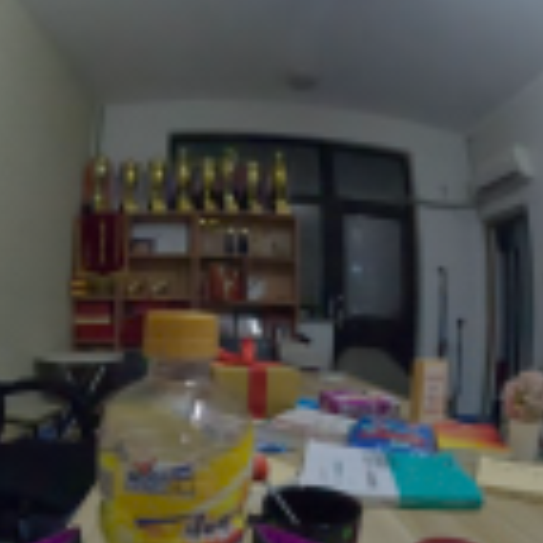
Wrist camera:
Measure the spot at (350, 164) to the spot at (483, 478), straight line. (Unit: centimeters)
365.1 cm
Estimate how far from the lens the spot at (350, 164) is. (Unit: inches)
153.2 in
